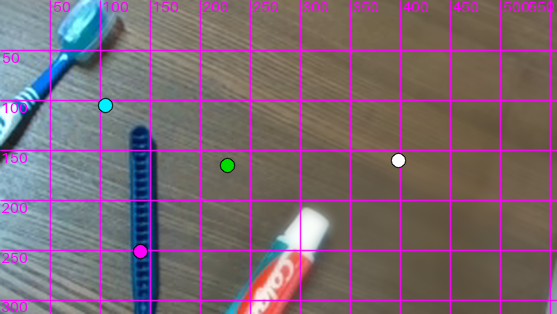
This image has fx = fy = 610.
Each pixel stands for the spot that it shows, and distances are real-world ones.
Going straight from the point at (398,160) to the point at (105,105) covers 16.2cm.
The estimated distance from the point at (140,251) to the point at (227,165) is 6.4cm.
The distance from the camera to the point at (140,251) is 29.2cm.
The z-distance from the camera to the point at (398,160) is 34.0cm.
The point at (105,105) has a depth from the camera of 31.6cm.
